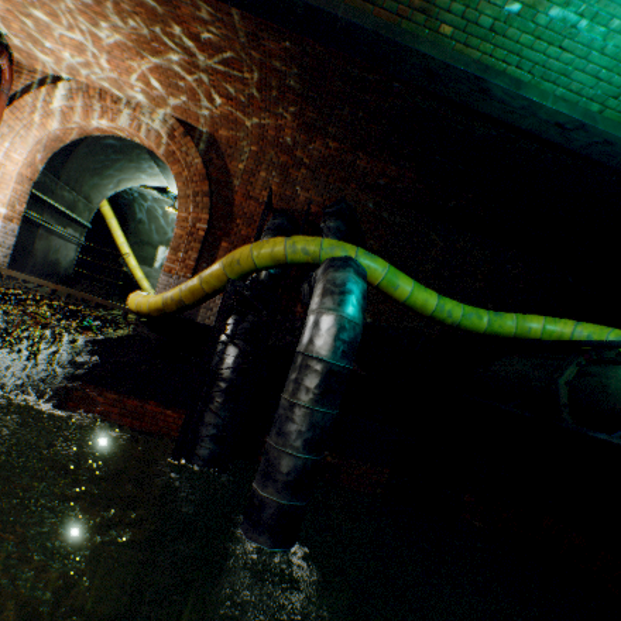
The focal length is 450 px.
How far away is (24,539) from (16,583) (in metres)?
0.72

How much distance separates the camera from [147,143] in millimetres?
10056

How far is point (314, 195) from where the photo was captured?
10.00 m

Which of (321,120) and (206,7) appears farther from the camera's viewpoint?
(321,120)

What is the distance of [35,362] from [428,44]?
7027mm

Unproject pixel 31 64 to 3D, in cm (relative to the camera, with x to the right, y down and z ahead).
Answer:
(-538, -468, 951)

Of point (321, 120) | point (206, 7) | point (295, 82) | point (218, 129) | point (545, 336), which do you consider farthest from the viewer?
point (218, 129)

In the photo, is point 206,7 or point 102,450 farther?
point 102,450

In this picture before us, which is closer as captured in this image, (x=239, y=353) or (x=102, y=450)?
(x=239, y=353)

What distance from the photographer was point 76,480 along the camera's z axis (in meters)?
7.06

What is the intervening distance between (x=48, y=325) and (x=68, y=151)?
5258 millimetres

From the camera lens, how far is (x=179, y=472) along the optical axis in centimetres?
636

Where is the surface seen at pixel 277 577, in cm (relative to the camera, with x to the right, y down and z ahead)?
(-34, 278, 440)

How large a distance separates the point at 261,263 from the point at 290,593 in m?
5.56

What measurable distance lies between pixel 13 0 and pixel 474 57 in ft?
24.5

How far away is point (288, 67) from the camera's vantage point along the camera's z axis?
7.14 metres

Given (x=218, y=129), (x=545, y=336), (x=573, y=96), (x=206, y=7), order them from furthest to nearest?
1. (x=218, y=129)
2. (x=545, y=336)
3. (x=206, y=7)
4. (x=573, y=96)

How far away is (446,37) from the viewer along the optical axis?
16.8 ft

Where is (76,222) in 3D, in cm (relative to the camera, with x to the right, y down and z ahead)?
(-689, -251, 1396)

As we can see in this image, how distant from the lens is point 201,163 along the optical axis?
31.7 ft

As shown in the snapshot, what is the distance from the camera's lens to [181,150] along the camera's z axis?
31.7 ft

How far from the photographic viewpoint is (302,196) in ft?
32.7

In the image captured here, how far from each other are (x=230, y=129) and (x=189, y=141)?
90 centimetres
